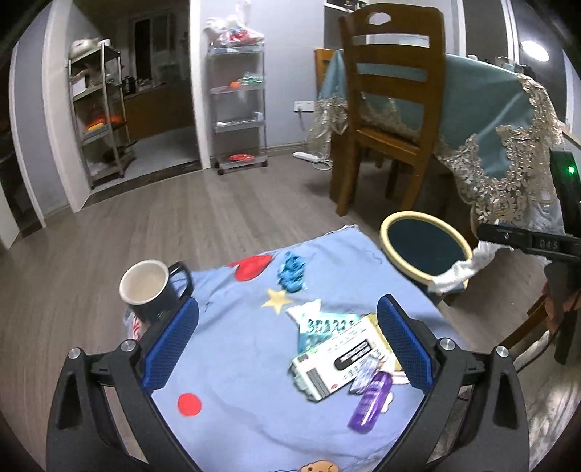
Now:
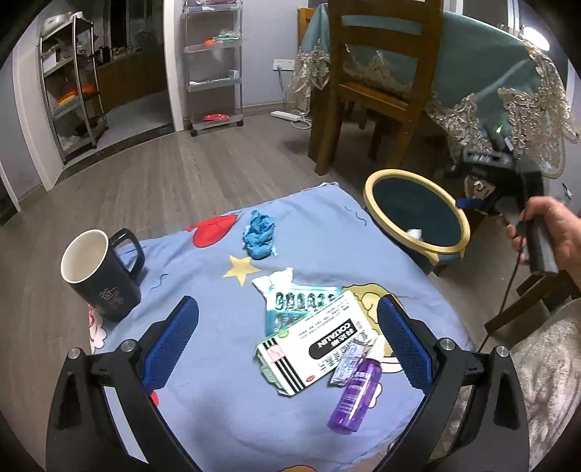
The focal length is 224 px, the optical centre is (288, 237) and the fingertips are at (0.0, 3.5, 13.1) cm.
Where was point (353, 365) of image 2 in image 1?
[369, 376]
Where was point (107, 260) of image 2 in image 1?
[165, 287]
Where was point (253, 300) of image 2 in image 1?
[287, 325]
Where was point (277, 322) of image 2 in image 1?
[308, 342]
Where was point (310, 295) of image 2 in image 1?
[334, 321]
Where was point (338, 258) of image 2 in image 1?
[357, 291]
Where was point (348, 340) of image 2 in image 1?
[365, 356]
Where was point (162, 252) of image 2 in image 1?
[206, 284]
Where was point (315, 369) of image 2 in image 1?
[338, 379]
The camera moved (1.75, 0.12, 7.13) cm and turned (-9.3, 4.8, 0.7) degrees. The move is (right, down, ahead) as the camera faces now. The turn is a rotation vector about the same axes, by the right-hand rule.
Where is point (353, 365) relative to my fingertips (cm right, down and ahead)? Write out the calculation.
In image 1: (369, 376)
Lens distortion: too large to triangulate
Depth ≈ 21.6 cm
Right of the camera ≈ 7.4 cm
Down from the camera ≈ 14.5 cm
From the fingertips = (right, down, depth) - fingertips = (7.4, 14.5, 21.6) - (0.0, 3.5, 13.1) = (7.4, 11.0, 8.5) cm
Between the fingers? no
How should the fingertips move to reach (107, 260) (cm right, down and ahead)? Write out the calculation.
In image 1: (165, 287)
Lens distortion: too large to triangulate
Depth ≈ 19.2 cm
Right of the camera ≈ -20.5 cm
Down from the camera ≈ 2.6 cm
From the fingertips = (right, down, depth) - fingertips = (-20.5, 2.6, 19.2) - (0.0, 3.5, 13.1) = (-20.5, -0.9, 6.1) cm
Between the fingers? no
